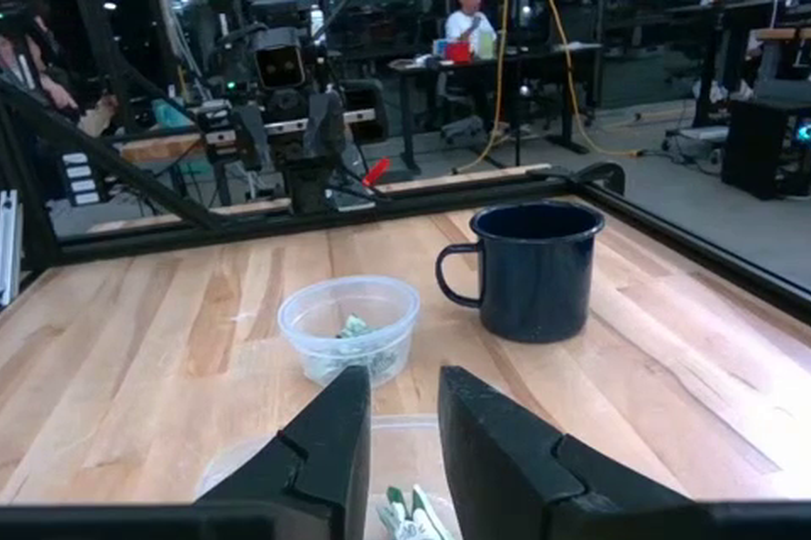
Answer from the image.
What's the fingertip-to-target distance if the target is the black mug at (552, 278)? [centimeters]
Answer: roughly 32.9 centimeters
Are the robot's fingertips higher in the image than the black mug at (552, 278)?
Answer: No.
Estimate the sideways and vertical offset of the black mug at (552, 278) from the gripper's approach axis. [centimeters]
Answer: It's 12.9 centimeters to the right and 7.0 centimeters down in the gripper's frame.
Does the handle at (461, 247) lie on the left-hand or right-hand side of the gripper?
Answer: Right, as far as I can tell.
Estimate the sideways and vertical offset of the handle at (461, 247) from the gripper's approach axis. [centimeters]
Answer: The sideways and vertical offset from the gripper's axis to the handle at (461, 247) is 6.9 centimeters to the right and 6.0 centimeters down.
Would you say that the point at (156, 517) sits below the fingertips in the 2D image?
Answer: Yes.
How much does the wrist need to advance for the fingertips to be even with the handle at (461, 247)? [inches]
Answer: 13.7 inches in the pointing direction.
